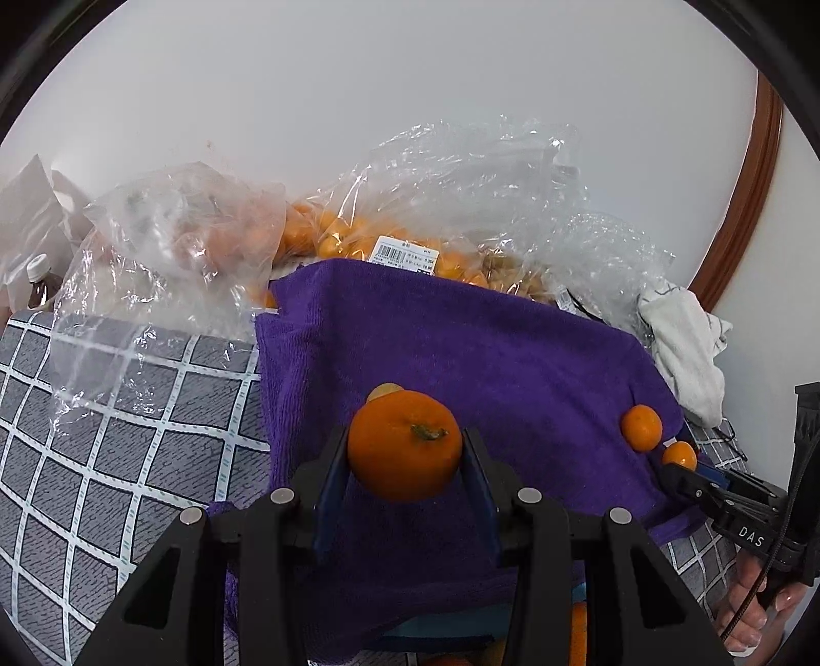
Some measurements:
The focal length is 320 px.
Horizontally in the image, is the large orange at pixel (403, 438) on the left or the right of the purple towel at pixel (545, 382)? Left.
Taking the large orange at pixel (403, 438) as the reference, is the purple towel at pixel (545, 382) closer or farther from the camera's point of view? Farther.
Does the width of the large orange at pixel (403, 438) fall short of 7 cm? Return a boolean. True
